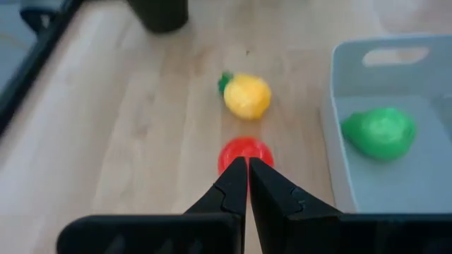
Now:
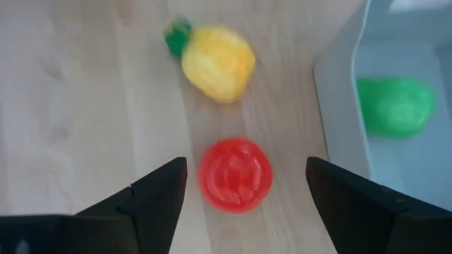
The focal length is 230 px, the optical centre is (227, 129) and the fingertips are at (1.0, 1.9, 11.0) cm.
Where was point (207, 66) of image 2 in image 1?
[237, 91]
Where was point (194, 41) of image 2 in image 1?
[232, 79]
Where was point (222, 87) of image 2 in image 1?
[244, 103]
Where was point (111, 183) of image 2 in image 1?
[163, 158]
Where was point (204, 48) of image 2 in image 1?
[238, 82]
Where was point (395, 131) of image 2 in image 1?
[378, 145]
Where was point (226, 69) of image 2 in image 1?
[248, 92]
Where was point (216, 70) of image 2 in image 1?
[242, 93]
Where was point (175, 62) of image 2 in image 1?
[220, 97]
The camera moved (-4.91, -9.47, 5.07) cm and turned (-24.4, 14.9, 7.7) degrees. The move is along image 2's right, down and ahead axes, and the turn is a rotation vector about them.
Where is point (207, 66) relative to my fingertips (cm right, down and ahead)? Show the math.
Match in image 1: (237, 91)
Lens distortion: small
Corrected for the turn = (237, 91) rotated by (24.4, -14.9, -7.7) degrees = (157, -25)
Parallax in y = -25 - 66 = -91 px
Pixels from centre = -25 - 129 = -154 px
Depth = (focal length * move down - pixels from centre * move ahead) / parallax = (230 * (-9.47) - (-154) * 5.07) / (-91) = (-2178.1 - (-780.78)) / (-91) = -1397.32 / (-91) = 15.4 cm
Right of the camera = (x - centre x) * depth / focal length = (207 - 227) * 15.4 / 230 = -1.3 cm
Down from the camera = (y - centre y) * depth / focal length = (66 - 129) * 15.4 / 230 = -4.2 cm
Offset = (right, down, depth) - fingertips = (-1.3, -4.2, 15.4) - (1.0, 1.9, 11.0) = (-2.3, -6.1, 4.4) cm
If I closed now, would that point be between the fingertips? no
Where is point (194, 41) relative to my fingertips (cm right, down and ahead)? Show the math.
Match in image 1: (232, 79)
Lens distortion: small
Corrected for the turn = (232, 79) rotated by (24.4, -14.9, -7.7) degrees = (148, -43)
Parallax in y = -43 - 41 = -84 px
Pixels from centre = -43 - 129 = -172 px
Depth = (focal length * move down - pixels from centre * move ahead) / parallax = (230 * (-9.47) - (-172) * 5.07) / (-84) = (-2178.1 - (-872.04)) / (-84) = -1306.06 / (-84) = 15.5 cm
Right of the camera = (x - centre x) * depth / focal length = (194 - 227) * 15.5 / 230 = -2.2 cm
Down from the camera = (y - centre y) * depth / focal length = (41 - 129) * 15.5 / 230 = -5.9 cm
Offset = (right, down, depth) - fingertips = (-2.2, -5.9, 15.5) - (1.0, 1.9, 11.0) = (-3.2, -7.8, 4.5) cm
If I closed now, would that point be between the fingertips? no
